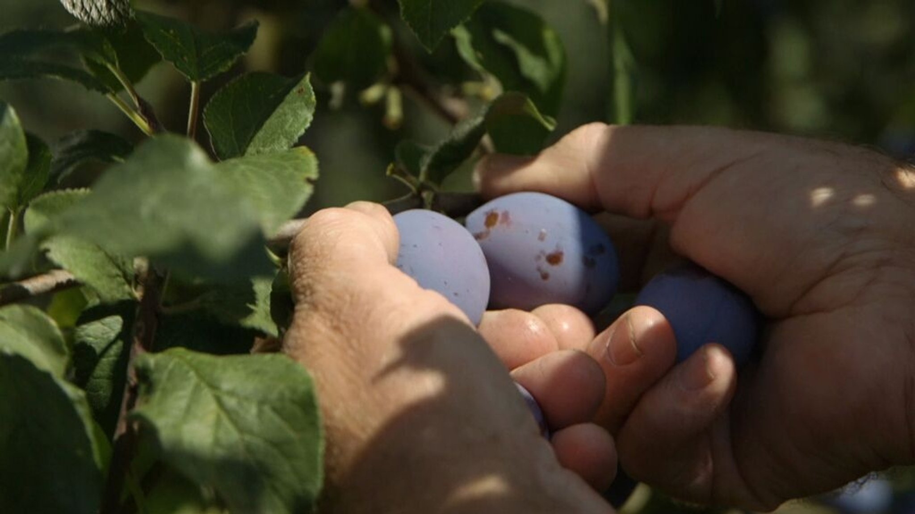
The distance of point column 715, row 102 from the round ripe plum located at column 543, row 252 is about 17.4 centimeters.
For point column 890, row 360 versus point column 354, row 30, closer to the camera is point column 890, row 360.
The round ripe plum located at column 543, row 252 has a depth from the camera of 46.5 centimeters.
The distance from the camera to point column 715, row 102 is 61.7 centimeters.
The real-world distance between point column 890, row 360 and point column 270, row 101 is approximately 16.9 centimeters.
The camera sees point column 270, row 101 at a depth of 42.7 centimeters.
